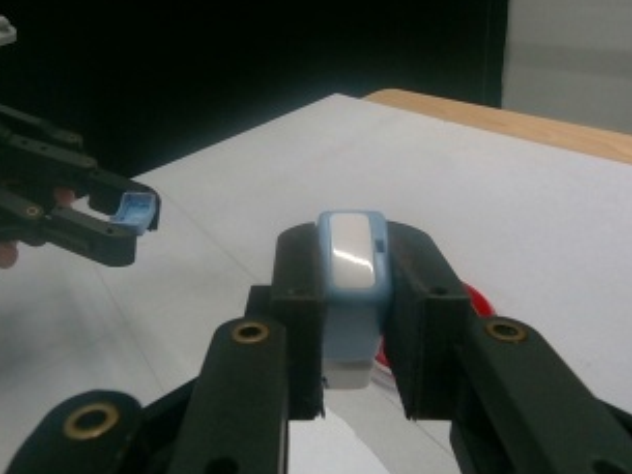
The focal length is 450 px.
When point x=289, y=127 and point x=144, y=241 are compared by camera distance, the farther is point x=289, y=127.
Comparing point x=487, y=44 and point x=1, y=437, the smaller distance from the camera belongs to point x=1, y=437.
The segment joining point x=289, y=127 and point x=144, y=241 has a length of 9.9 in.
Point x=125, y=276 sits 14.3 in from the camera.
The camera is separated from point x=251, y=259 by 14.0 in.
